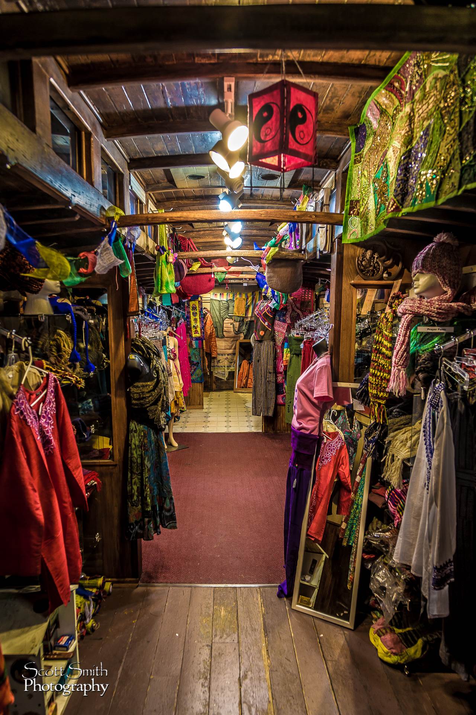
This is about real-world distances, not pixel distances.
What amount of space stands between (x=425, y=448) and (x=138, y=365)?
6.26 ft

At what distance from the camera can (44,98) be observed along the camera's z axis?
1.62 meters

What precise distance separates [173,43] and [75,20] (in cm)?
28

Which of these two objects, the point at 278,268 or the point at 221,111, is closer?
the point at 221,111

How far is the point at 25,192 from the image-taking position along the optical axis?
1680 millimetres

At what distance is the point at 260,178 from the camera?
328cm

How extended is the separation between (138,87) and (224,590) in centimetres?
350

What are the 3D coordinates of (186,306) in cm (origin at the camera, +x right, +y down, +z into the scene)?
(-112, -110, 718)

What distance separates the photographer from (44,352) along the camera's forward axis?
7.24ft

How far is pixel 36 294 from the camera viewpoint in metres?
2.04

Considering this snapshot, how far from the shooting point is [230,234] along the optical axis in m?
3.91

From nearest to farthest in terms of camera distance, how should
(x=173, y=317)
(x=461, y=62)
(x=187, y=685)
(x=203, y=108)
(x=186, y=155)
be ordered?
(x=461, y=62) → (x=187, y=685) → (x=203, y=108) → (x=186, y=155) → (x=173, y=317)

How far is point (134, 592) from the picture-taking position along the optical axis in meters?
2.53

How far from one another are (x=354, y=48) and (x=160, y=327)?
4638 millimetres

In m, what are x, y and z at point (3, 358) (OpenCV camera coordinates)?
(-1.24, 0.01, 1.74)

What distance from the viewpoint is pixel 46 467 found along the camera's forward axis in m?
1.60

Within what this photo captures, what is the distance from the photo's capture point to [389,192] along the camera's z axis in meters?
1.66

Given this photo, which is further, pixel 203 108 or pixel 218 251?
pixel 218 251

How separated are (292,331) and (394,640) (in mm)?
3799

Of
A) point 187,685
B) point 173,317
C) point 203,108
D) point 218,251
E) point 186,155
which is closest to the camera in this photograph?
point 187,685

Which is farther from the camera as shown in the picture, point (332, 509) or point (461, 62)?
point (332, 509)

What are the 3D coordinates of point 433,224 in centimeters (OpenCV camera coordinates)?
(123, -83, 208)

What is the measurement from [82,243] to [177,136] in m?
1.09
